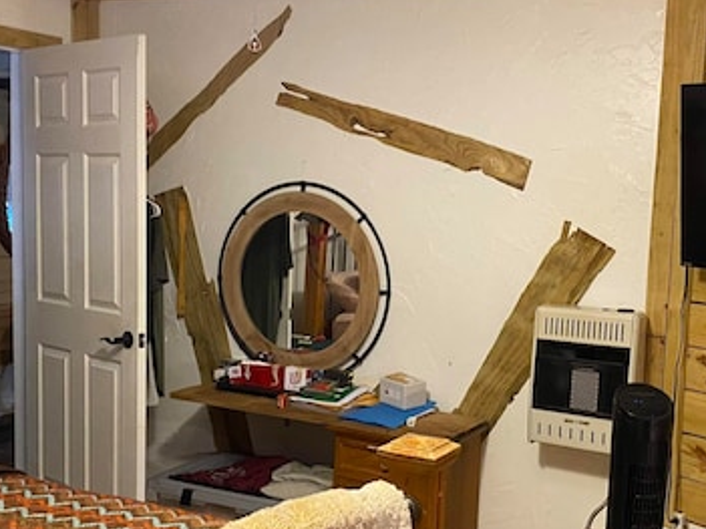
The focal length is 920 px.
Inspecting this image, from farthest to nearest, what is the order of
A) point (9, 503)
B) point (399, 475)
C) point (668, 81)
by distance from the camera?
point (668, 81) > point (9, 503) > point (399, 475)

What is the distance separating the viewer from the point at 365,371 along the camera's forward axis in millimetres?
3687

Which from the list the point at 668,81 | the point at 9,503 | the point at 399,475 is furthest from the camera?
the point at 668,81

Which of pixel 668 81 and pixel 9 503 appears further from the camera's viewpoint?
pixel 668 81

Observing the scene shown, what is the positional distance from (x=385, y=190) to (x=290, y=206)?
43 centimetres

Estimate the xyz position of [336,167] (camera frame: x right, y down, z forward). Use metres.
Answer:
(-0.06, -0.38, 3.71)

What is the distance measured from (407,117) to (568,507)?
1.57 meters

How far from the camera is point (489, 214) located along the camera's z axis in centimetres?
339

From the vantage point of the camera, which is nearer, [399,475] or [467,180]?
[399,475]

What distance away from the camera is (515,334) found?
336 centimetres

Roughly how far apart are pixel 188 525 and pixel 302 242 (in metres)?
1.82

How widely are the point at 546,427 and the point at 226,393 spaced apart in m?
1.26

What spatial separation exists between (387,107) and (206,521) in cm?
194

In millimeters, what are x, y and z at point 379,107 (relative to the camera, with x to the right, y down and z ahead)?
(103, -606, 3602)

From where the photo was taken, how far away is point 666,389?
119 inches

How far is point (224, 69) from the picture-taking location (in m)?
3.97

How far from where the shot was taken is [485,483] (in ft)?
11.3

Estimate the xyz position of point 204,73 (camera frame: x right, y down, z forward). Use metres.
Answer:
(-0.64, -0.82, 4.02)

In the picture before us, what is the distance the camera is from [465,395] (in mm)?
3472

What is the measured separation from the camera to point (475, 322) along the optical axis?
11.3 feet

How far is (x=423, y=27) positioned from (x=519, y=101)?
1.59ft

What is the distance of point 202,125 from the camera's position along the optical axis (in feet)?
13.2
